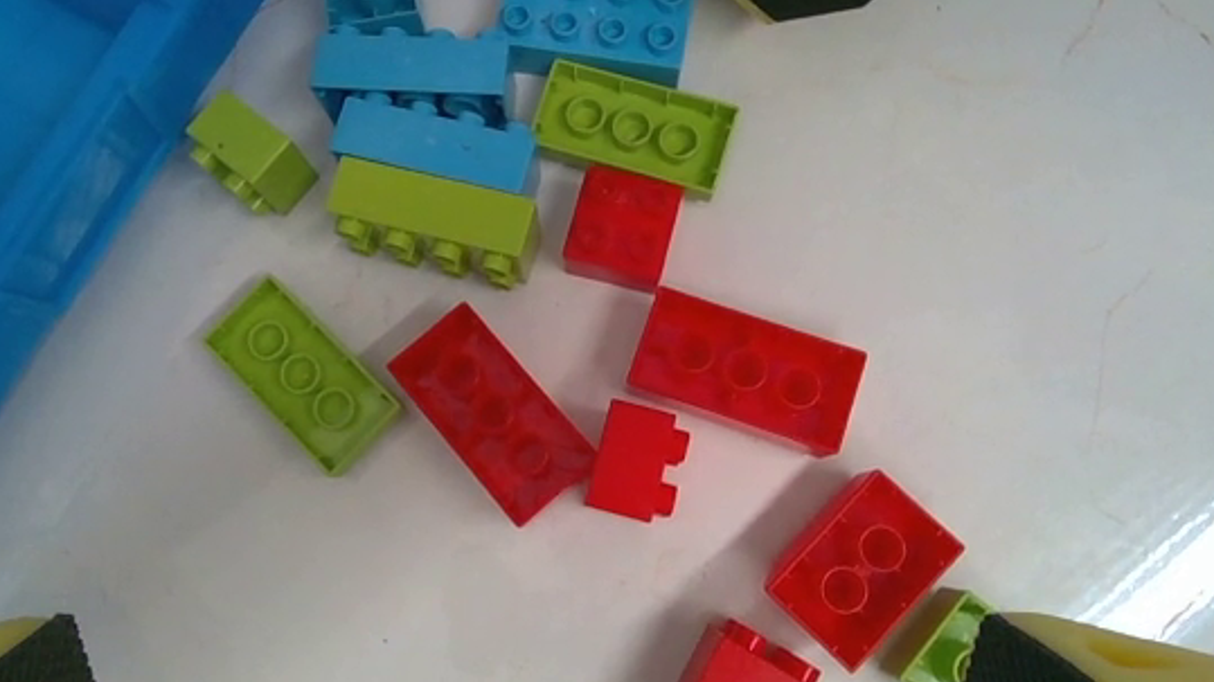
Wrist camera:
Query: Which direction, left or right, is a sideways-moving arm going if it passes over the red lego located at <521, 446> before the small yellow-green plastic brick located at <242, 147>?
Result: Left.
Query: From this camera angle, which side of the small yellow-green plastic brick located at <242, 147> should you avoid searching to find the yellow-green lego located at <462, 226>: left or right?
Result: Left.
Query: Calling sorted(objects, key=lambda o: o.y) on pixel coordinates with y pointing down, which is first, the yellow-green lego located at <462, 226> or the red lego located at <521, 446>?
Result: The yellow-green lego.
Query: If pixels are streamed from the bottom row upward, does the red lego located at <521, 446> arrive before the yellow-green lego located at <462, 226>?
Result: Yes.
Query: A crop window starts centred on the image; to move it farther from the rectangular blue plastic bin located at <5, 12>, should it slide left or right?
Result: Right.
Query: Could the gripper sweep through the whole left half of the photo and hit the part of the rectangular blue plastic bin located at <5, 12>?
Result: Yes.
